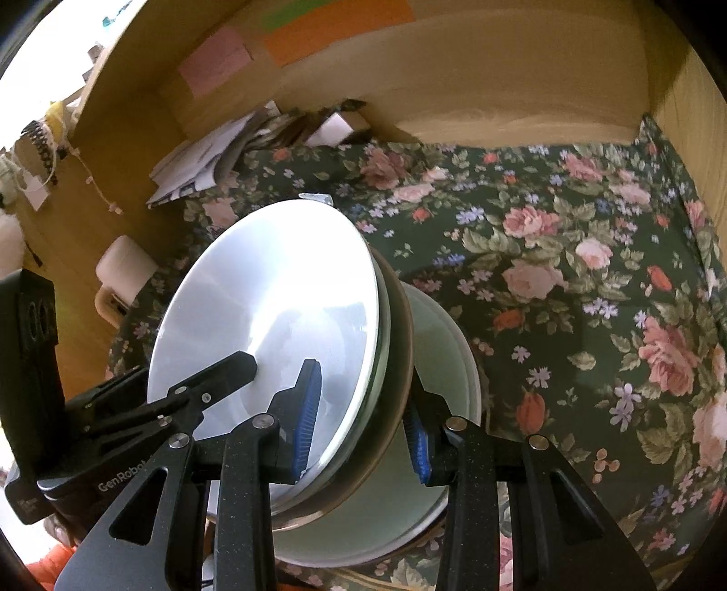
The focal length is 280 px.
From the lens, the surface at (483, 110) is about 279 millimetres away.
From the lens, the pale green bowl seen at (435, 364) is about 142 millimetres away.
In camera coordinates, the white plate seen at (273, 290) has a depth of 164 millimetres.
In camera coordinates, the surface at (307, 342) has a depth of 148 millimetres.
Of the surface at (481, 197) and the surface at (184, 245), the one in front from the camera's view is the surface at (481, 197).
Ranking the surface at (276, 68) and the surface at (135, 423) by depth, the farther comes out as the surface at (276, 68).
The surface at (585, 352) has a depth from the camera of 127 millimetres.
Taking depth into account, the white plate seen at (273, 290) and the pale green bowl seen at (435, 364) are 102 millimetres apart.
